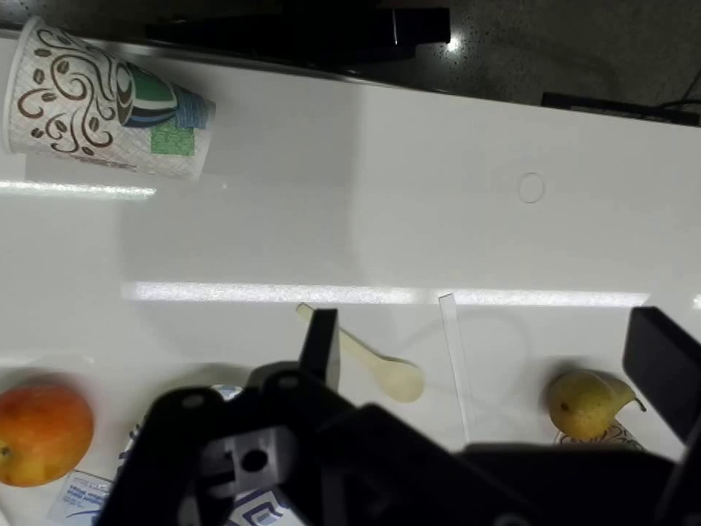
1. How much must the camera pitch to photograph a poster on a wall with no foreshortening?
72 degrees
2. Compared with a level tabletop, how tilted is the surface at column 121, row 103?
25 degrees
